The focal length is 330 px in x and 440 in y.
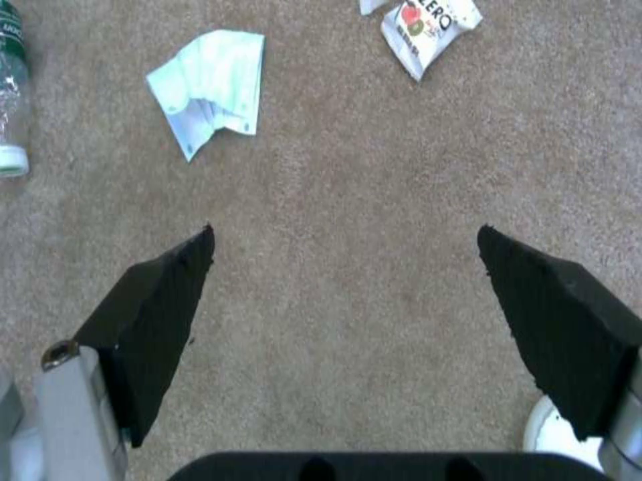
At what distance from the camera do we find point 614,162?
27.3cm

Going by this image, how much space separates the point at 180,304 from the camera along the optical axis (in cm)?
9.6

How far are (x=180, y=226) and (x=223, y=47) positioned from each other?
0.141 metres

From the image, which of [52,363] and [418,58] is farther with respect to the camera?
[418,58]

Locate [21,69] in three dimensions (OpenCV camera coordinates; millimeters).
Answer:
(-330, -134, 352)

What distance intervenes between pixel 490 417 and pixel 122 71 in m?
0.445

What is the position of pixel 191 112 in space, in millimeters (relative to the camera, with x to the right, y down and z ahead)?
(-130, -90, 318)

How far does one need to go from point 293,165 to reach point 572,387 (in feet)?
0.854

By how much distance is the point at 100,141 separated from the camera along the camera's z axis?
1.136 ft

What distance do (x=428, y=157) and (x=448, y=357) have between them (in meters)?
0.132

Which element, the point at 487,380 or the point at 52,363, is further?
the point at 487,380

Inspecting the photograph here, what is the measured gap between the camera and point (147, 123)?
1.121ft

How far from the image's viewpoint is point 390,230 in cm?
29.0

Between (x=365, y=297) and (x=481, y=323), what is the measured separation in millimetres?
97

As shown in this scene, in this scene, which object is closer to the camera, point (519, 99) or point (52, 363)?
point (52, 363)

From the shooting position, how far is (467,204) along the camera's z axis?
11.22 inches

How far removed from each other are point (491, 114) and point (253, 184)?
22.4 cm

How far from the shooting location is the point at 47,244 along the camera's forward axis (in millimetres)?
337

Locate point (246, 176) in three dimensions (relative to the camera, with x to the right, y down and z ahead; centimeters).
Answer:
(-7.5, -4.3, 31.6)

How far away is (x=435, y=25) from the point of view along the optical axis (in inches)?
11.71

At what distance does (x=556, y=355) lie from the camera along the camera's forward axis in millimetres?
86
